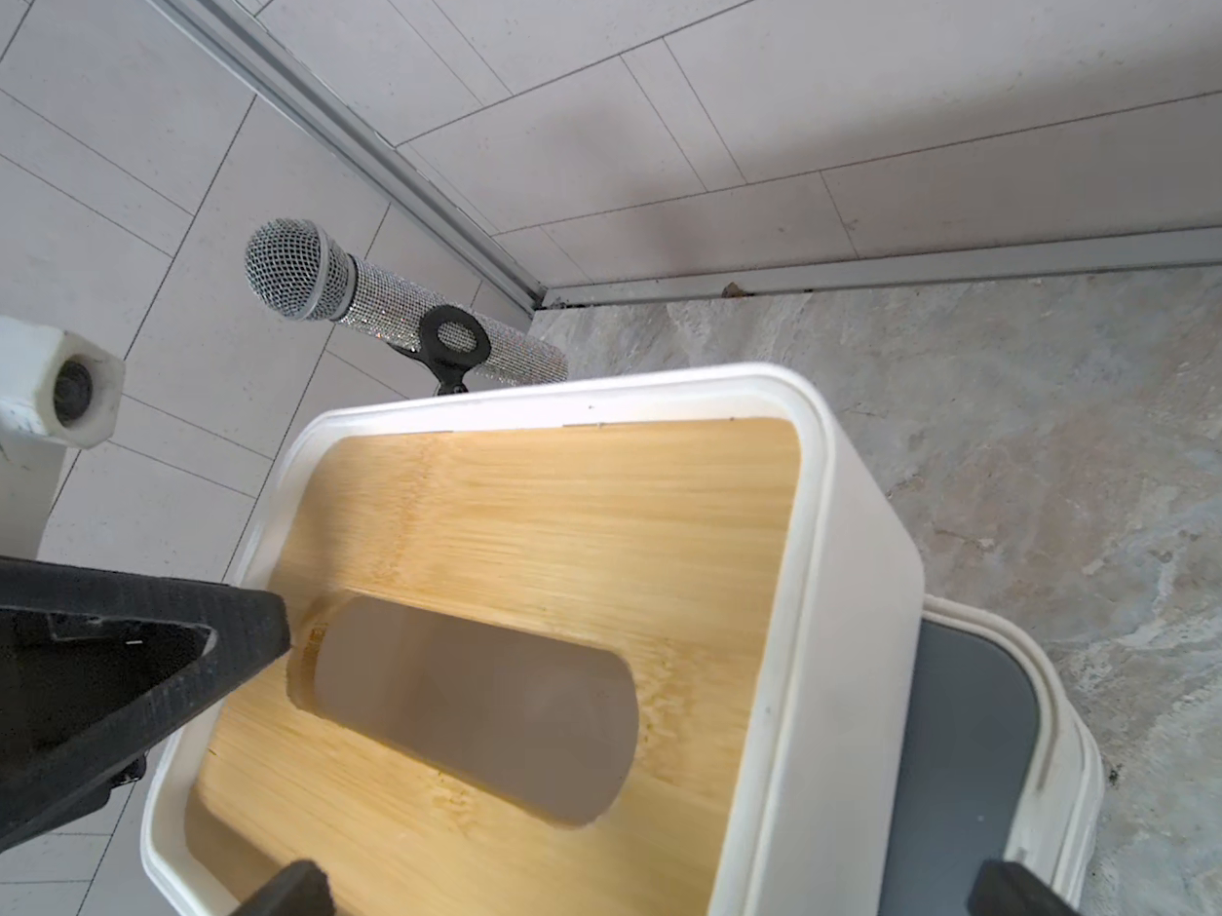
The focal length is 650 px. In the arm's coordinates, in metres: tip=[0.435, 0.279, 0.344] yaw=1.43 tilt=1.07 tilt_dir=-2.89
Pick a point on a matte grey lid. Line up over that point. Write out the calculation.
Matte grey lid: at (959, 757)
Spot straight below the gripper: (720, 890)
Offset right in the image ≈ 0.032 m
Offset up in the image ≈ 0.023 m
Image right, in the arm's axes = (cos(yaw), sin(yaw)) = (cos(1.43), sin(1.43)) = (0.140, 0.990)
Image up, in the arm's axes = (-sin(yaw), cos(yaw)) = (-0.990, 0.140)
Move = offset right × image right + offset up × image up = 0.032 × (0.140, 0.990) + 0.023 × (-0.990, 0.140) = (-0.018, 0.035) m
Target = tip + move = (0.435, 0.279) + (-0.018, 0.035) = (0.417, 0.314) m
Distance to move = √((-0.018)² + 0.035²) = 0.039 m
Lined up to begin with (within 0.02 m)? 0.039 ≥ 0.02, so no
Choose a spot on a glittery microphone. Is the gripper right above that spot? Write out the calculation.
Glittery microphone: at (391, 302)
Spot straight below the gripper: (720, 890)
Offset right in the image ≈ -0.241 m
Offset up in the image ≈ 0.291 m
Image right, in the arm's axes = (cos(yaw), sin(yaw)) = (cos(1.43), sin(1.43)) = (0.140, 0.990)
Image up, in the arm's axes = (-sin(yaw), cos(yaw)) = (-0.990, 0.140)
Move = offset right × image right + offset up × image up = -0.241 × (0.140, 0.990) + 0.291 × (-0.990, 0.140) = (-0.322, -0.198) m
Target = tip + move = (0.435, 0.279) + (-0.322, -0.198) = (0.113, 0.081) m
Distance to move = √((-0.322)² + (-0.198)²) = 0.378 m
Lined up (within 0.02 m)? 0.378 ≥ 0.02, so no
